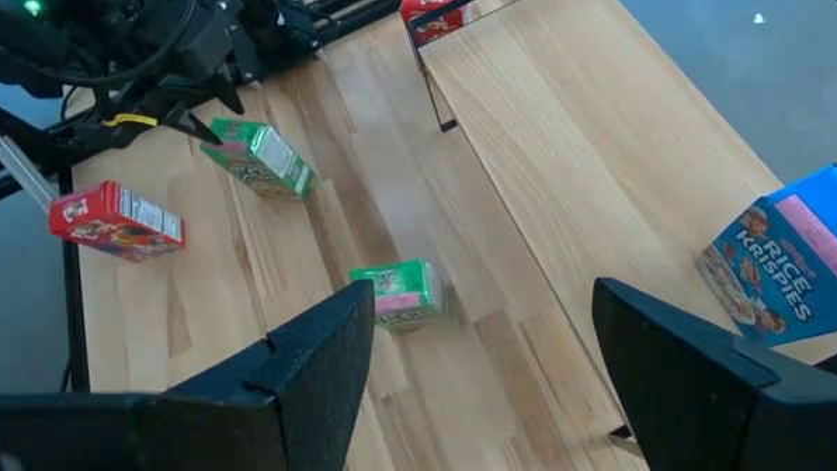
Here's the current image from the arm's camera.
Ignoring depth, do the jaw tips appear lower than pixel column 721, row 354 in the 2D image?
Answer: no
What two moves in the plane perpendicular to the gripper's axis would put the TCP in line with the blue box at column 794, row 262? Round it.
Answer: right: 17 cm, then down: 4 cm
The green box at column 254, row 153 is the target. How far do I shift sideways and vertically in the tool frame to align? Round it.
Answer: left: 21 cm, then down: 5 cm
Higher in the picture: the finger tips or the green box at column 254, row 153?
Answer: the green box at column 254, row 153
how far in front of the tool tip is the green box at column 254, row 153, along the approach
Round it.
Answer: 38 cm
